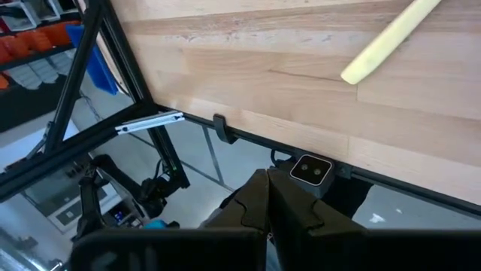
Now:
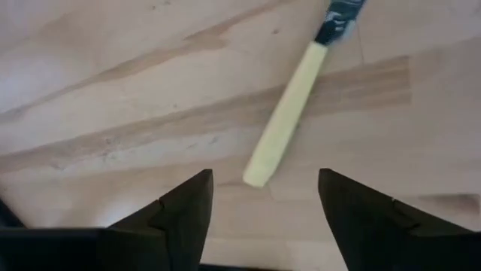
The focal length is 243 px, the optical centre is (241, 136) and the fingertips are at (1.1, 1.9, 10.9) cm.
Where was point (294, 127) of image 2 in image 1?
[402, 40]
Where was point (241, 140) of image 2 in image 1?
[351, 43]
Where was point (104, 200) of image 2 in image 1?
[216, 73]
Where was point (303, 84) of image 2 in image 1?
out of view
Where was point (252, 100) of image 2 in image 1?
[375, 8]
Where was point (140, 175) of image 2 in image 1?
[252, 57]
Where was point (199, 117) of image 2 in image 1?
[323, 15]
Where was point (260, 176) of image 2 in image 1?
[356, 75]
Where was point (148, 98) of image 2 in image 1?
out of view
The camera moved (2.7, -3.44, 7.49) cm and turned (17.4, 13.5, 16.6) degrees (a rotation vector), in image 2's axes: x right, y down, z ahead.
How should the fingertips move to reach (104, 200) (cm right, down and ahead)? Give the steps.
Same point in image 1: (216, 73)
Lens distortion: small
With the camera's turn undone = (216, 73) rotated by (-17.4, -13.5, -16.6) degrees = (150, 165)
Shift in x = 150 - 104 = 46 px
Pixels from centre = 150 - 241 = -91 px
Depth = (focal length * move right - pixels from centre * move ahead) / shift = (243 * 2.7 - (-91) * 7.49) / 46 = (656.1 - (-681.59)) / 46 = 1337.69 / 46 = 29.1 cm
Right of the camera = (x - centre x) * depth / focal length = (104 - 241) * 29.1 / 243 = -16.4 cm
Down from the camera = (y - centre y) * depth / focal length = (200 - 136) * 29.1 / 243 = 7.7 cm
From the fingertips = (right, down, depth) - fingertips = (-16.4, 7.7, 29.1) - (1.1, 1.9, 10.9) = (-17.5, 5.8, 18.2) cm
Would the fingertips close on that exact spot? no
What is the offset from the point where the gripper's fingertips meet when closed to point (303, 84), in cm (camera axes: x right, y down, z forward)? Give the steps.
Same point in image 1: out of view, so can't triangulate
Estimated depth ≈ 14.0 cm
Right of the camera = (x - centre x) * depth / focal length = (303 - 241) * 14.0 / 243 = 3.6 cm
Down from the camera = (y - centre y) * depth / focal length = (84 - 136) * 14.0 / 243 = -3.0 cm
From the fingertips = (right, down, depth) - fingertips = (3.6, -3.0, 14.0) - (1.1, 1.9, 10.9) = (2.5, -4.9, 3.1) cm
Would the fingertips close on that exact spot? no
